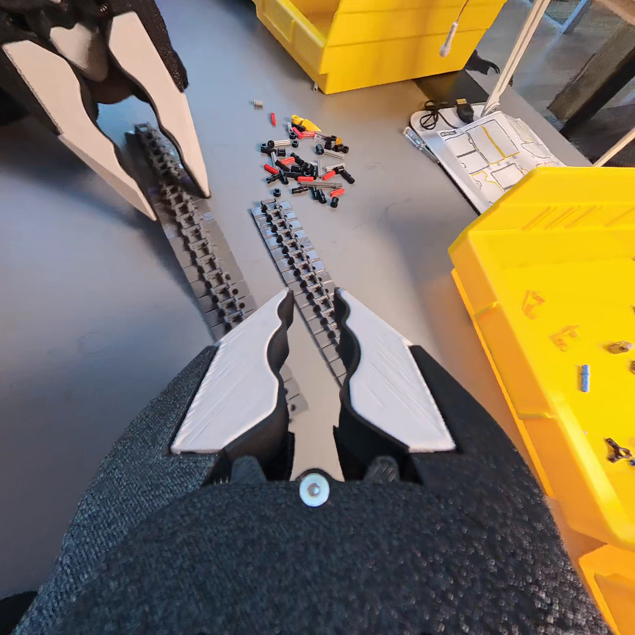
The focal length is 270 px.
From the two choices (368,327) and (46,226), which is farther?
(46,226)

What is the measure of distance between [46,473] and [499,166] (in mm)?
484

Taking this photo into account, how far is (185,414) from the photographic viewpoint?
7.0cm

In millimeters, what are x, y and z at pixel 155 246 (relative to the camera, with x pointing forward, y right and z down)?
(216, -131, -58)

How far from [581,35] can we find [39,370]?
184.53 inches

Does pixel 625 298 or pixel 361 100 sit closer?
pixel 625 298

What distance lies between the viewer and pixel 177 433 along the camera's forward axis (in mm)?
65

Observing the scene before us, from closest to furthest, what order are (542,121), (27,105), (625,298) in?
(27,105)
(625,298)
(542,121)

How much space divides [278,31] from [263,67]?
0.06 m

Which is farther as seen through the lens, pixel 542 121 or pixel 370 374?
pixel 542 121

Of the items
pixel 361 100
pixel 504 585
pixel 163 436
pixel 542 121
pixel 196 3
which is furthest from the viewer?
pixel 542 121

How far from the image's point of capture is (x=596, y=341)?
9.66 inches

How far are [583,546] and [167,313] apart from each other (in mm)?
331

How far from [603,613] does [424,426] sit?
22.5 centimetres

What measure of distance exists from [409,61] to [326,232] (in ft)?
1.00

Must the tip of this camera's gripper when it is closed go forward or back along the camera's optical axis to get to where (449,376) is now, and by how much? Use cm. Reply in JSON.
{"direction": "back", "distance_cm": 7.1}

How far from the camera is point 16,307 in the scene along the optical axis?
0.18 meters

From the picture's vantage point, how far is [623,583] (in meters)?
0.14

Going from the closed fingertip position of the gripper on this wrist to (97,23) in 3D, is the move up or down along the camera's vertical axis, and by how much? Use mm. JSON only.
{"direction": "up", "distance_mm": 163}

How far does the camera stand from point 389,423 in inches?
2.69

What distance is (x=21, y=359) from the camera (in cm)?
16.9

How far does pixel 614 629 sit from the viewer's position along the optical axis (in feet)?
0.51

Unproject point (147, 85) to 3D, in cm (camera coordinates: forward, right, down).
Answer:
(16.9, -10.8, -14.7)

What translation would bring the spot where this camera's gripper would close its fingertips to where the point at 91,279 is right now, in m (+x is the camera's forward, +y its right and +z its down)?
(0.044, -0.167, -0.014)

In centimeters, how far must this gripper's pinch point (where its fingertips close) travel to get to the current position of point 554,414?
15.9

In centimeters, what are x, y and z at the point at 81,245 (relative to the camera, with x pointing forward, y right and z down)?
(20.6, -18.2, -5.6)

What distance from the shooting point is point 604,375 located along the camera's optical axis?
0.762 feet
